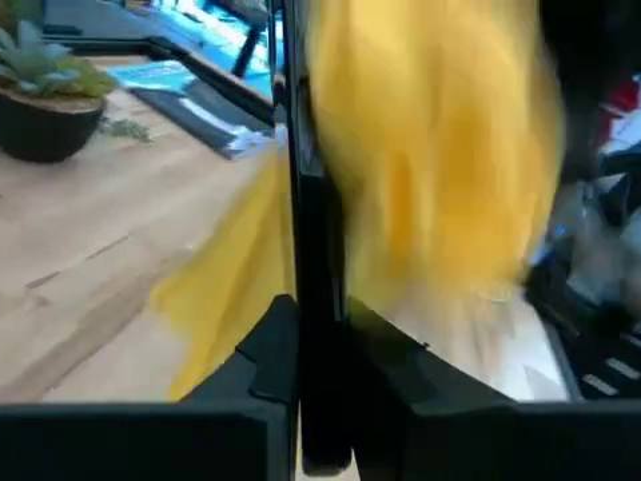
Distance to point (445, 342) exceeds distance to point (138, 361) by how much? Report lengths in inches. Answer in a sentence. The front-to-back separation from point (138, 361) back to point (445, 342) is 8.9 inches.
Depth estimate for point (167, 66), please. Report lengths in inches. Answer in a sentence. The depth of point (167, 66) is 27.8 inches.
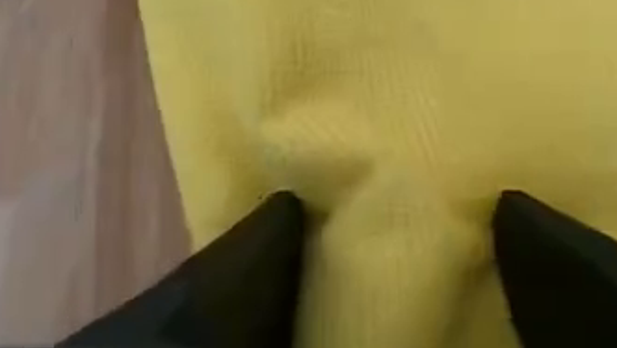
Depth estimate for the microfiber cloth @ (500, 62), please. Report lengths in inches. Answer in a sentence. The depth of the microfiber cloth @ (500, 62) is 4.4 inches.
